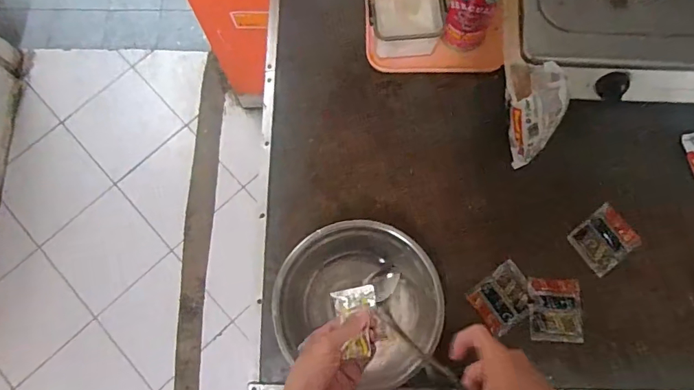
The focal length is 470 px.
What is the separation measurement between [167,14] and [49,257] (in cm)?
95.5

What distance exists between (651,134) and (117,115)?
158.8cm

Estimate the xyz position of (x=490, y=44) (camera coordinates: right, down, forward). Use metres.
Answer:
(0.230, -0.241, 0.745)

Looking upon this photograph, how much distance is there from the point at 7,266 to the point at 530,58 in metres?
1.635

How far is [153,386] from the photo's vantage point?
4.585ft

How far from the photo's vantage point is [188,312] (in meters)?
1.455

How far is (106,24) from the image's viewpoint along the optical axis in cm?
178.3

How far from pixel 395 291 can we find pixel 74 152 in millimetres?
1405

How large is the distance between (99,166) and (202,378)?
31.23 inches

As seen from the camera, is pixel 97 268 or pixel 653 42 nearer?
pixel 653 42

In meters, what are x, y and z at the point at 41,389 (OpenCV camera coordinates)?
(-0.908, 0.579, 1.387)

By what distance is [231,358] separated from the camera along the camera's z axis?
1.458m

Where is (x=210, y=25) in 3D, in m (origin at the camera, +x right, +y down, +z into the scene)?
(-0.343, -0.427, 1.172)

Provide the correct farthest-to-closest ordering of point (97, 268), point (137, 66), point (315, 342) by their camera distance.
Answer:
1. point (137, 66)
2. point (97, 268)
3. point (315, 342)

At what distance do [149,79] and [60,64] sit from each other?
354 millimetres

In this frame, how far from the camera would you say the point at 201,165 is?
1.572 meters

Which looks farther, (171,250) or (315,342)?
(171,250)

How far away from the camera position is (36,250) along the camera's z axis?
1.498 metres

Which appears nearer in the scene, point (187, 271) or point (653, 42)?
point (653, 42)

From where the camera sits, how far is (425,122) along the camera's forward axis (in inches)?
28.51

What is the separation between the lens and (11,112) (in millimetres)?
1598

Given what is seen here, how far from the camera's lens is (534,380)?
46.1 centimetres

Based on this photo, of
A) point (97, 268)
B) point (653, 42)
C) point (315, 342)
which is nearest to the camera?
point (315, 342)
